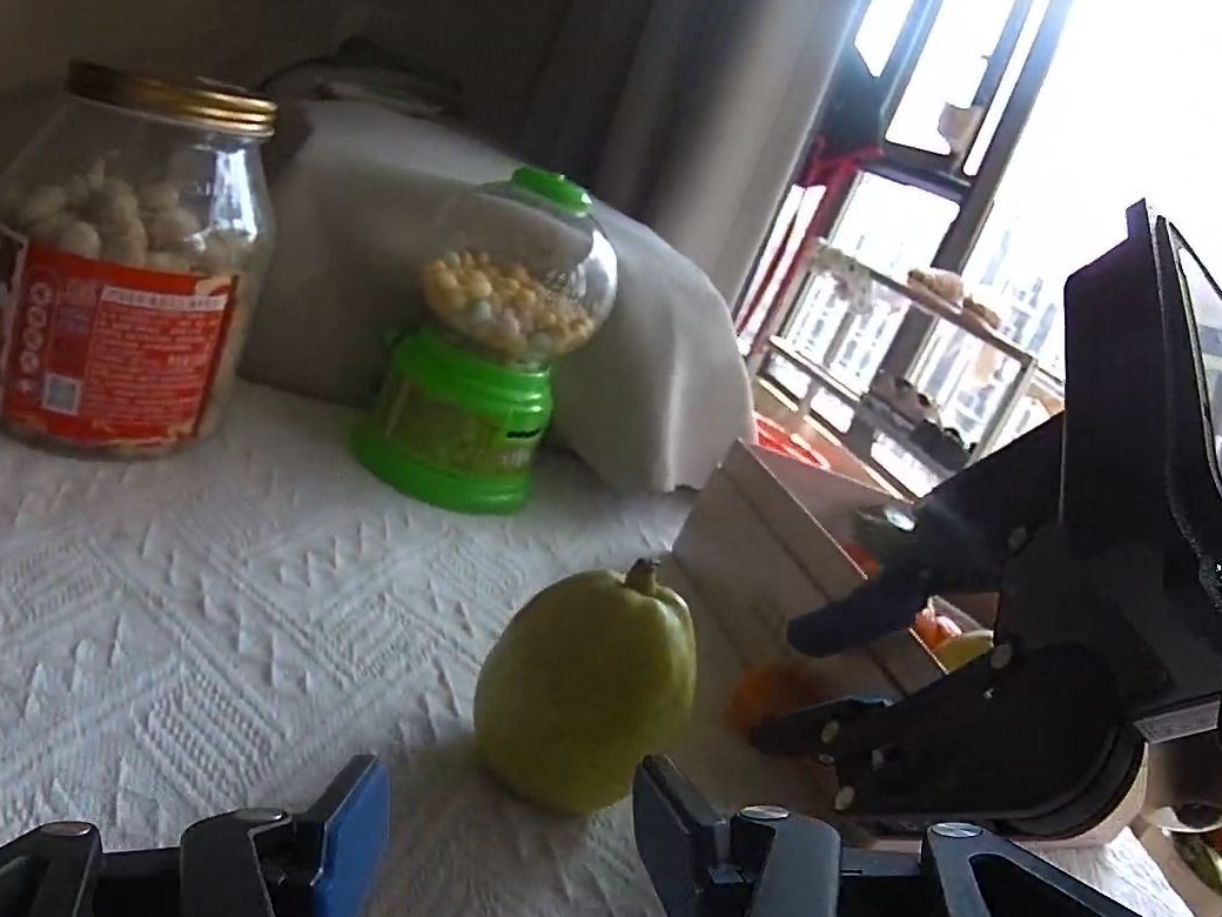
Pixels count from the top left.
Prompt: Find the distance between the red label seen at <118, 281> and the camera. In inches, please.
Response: 11 inches

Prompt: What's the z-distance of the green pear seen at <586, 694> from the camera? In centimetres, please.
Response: 22 centimetres

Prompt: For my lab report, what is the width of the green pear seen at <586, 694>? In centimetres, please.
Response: 7 centimetres

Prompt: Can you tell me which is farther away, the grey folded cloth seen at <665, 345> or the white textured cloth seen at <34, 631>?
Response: The grey folded cloth

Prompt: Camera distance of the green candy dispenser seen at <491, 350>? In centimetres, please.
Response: 37 centimetres

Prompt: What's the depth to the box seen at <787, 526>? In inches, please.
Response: 14 inches

